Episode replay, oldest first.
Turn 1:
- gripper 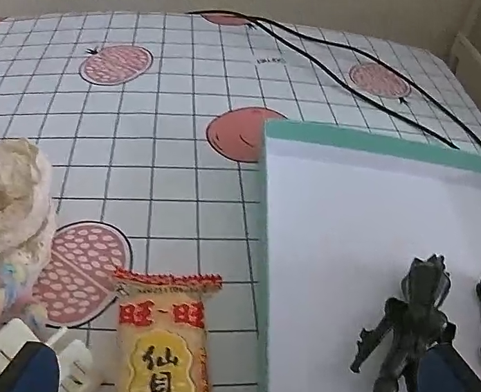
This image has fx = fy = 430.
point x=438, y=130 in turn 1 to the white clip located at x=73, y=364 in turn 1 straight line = 35.7 cm
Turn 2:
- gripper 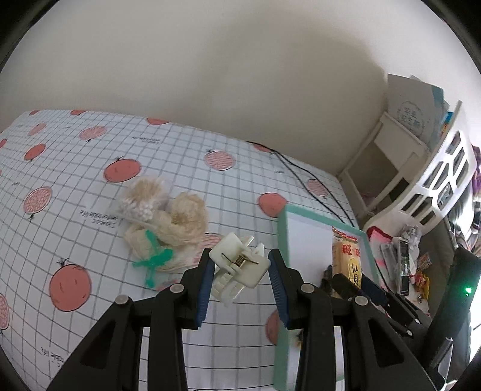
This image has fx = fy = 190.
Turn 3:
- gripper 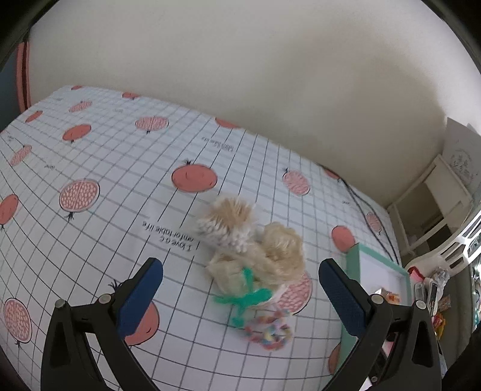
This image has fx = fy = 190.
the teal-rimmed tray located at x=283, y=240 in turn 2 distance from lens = 27.7 cm
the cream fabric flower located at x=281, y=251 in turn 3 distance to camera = 20.8 cm
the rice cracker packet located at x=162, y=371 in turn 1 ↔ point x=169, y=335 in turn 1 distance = 1.8 cm
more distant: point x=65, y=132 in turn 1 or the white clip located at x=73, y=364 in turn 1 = Point x=65, y=132 in turn 1
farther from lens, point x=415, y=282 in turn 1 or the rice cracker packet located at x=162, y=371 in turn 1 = Point x=415, y=282 in turn 1
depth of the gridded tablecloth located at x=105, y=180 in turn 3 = 21.6 cm
